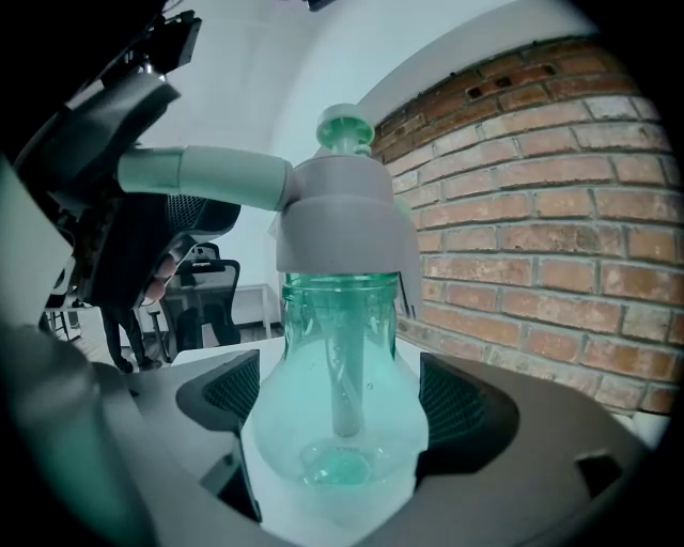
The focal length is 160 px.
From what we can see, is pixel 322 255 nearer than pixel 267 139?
Yes

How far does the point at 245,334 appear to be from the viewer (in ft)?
6.397

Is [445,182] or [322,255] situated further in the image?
[445,182]

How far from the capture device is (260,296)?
2.145 m

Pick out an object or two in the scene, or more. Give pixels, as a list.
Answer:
- spray bottle (339, 428)

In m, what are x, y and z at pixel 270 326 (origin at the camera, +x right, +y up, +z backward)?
(-0.971, -0.707, -2.208)

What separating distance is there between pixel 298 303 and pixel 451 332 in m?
0.386

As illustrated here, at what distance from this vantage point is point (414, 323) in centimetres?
40.3

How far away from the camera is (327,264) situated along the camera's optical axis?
0.198 feet

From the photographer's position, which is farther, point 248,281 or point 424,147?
point 248,281

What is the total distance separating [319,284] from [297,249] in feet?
0.057

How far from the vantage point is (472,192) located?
0.252 metres

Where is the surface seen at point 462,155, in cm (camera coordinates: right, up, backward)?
(27.4, 27.0, -25.1)

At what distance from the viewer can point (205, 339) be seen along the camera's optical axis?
75.4 centimetres

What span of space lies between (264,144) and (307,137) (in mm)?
2166

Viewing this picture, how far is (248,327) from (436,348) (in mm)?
2420

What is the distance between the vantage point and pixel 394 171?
420 millimetres

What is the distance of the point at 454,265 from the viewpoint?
30.6 centimetres
